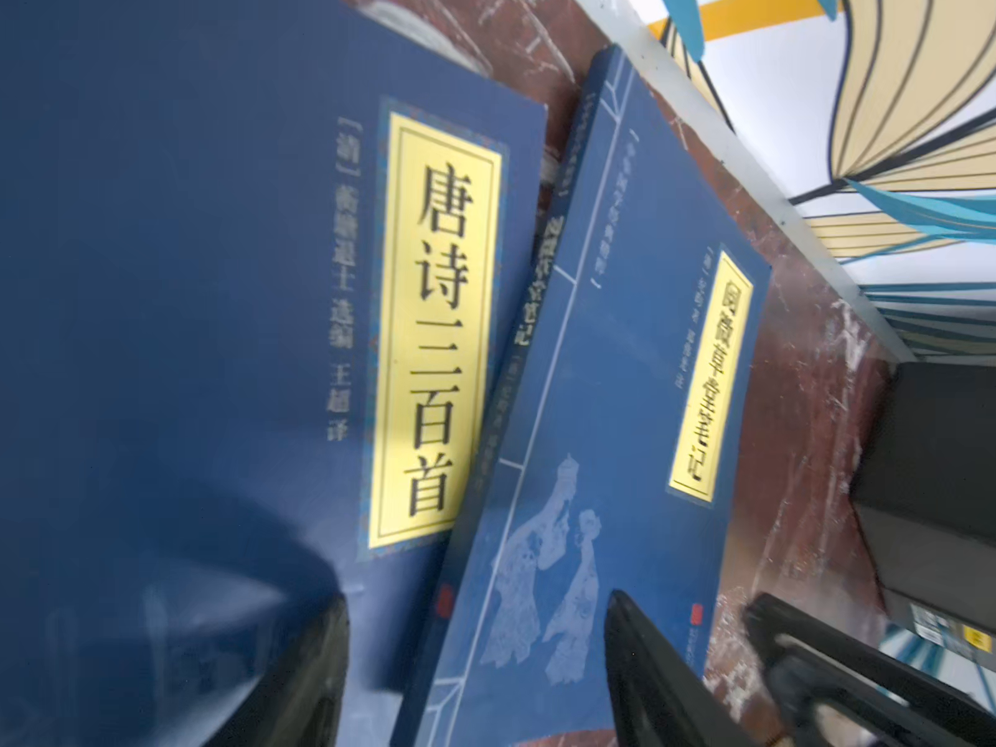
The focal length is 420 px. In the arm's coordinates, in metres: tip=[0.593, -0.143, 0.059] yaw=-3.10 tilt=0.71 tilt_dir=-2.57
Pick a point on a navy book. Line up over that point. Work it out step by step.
Navy book: pixel (596, 509)
Going straight down, the gripper lands at: (461, 593)
Gap right in the image: about 0.050 m
Gap up in the image: about 0.006 m
Image right, in the arm's axes = (cos(yaw), sin(yaw)) = (cos(-3.10), sin(-3.10)) = (-0.999, -0.042)
Image up, in the arm's axes = (-sin(yaw), cos(yaw)) = (0.042, -0.999)
Move = gap right * image right + gap up * image up = 0.050 * (-0.999, -0.042) + 0.006 * (0.042, -0.999) = (-0.050, -0.008) m
Target = tip + move = (0.593, -0.143) + (-0.050, -0.008) = (0.543, -0.151) m
Length of the move = sqrt((-0.050)^2 + (-0.008)^2) = 0.051 m
Lined up before moving (within 0.02 m)? 0.051 >= 0.02, so no
